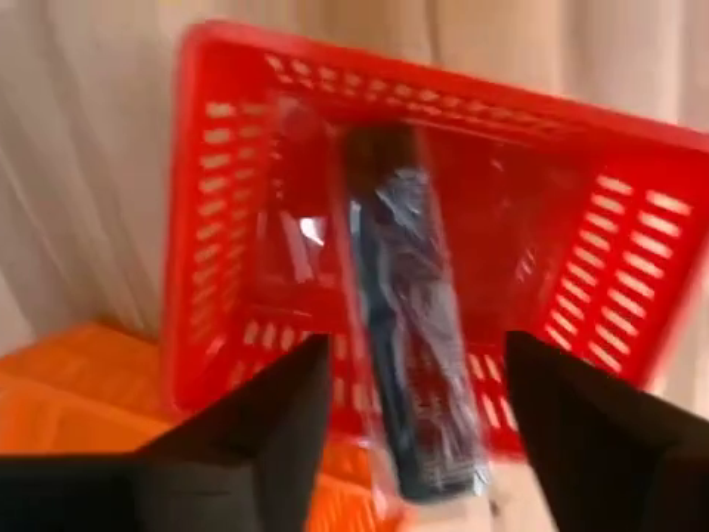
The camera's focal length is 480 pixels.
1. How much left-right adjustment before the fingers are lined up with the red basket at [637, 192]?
7.6 centimetres to the right
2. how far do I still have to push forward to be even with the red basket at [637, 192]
6.4 centimetres
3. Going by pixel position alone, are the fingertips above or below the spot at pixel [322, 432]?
above
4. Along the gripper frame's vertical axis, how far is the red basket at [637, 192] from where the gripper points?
2.3 centimetres up
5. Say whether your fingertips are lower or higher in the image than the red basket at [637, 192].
lower
